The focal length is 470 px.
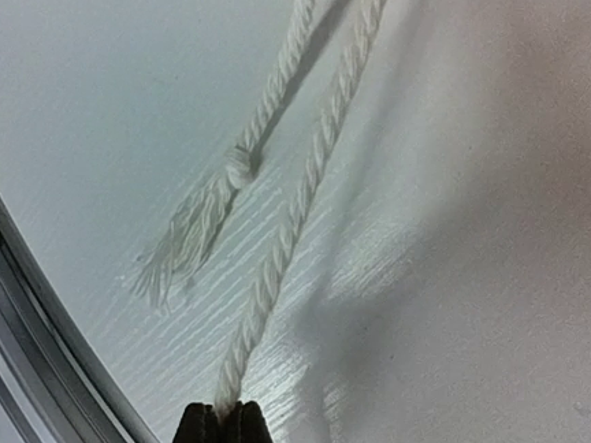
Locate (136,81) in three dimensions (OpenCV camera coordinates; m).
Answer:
(-0.052, -0.046, 0.142)

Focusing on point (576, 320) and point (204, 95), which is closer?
point (576, 320)

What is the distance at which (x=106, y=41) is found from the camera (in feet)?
0.48

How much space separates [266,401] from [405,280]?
0.05 m

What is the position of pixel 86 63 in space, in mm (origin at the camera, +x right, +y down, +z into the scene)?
(-74, -56, 149)

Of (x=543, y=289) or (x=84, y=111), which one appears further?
(x=84, y=111)

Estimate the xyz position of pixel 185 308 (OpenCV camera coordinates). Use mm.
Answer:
(-33, 27, 138)

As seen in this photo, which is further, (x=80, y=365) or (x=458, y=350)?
(x=80, y=365)

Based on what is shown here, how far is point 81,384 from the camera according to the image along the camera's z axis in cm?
15.2

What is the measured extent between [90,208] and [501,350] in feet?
0.44

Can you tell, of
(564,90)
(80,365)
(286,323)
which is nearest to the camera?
(564,90)

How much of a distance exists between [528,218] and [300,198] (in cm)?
6.0

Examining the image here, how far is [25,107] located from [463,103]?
0.514ft

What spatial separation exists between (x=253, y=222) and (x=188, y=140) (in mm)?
32

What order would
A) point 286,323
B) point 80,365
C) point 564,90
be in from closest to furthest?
point 564,90 < point 286,323 < point 80,365

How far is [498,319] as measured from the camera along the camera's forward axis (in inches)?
4.38

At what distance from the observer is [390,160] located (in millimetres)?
119

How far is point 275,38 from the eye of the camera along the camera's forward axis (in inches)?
5.01

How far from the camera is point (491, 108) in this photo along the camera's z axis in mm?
110

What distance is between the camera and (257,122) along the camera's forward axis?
12.9cm

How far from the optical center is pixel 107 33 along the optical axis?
146 millimetres

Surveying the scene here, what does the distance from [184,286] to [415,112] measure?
0.271ft

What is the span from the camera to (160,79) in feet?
0.46
